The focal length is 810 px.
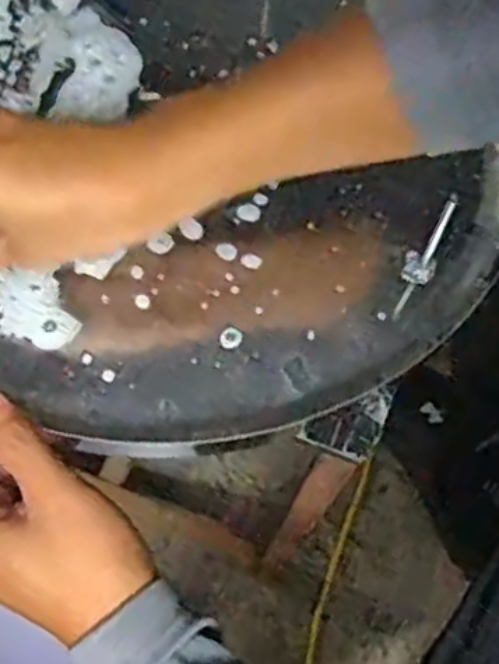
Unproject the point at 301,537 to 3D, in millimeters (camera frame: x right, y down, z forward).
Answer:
(55, 231, 939)

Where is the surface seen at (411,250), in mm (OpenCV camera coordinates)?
(84, -43, 440)

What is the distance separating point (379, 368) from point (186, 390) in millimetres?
96

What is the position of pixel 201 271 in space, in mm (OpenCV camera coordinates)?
(-26, -32, 431)

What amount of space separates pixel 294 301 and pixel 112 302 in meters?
0.095

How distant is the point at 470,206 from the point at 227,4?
0.656ft

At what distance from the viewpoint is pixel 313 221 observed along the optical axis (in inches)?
17.58

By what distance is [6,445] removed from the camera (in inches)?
13.76

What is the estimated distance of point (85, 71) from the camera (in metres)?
0.476

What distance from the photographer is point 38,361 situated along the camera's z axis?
1.326 feet

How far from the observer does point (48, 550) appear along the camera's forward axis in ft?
1.109

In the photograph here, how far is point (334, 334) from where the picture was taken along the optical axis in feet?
1.381

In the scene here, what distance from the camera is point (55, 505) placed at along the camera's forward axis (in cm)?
34.6

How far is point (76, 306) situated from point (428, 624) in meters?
0.660

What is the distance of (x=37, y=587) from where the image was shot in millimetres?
336

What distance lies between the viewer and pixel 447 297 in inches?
16.99

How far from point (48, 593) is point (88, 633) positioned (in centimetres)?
2.4

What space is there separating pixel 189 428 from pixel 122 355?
0.051 metres
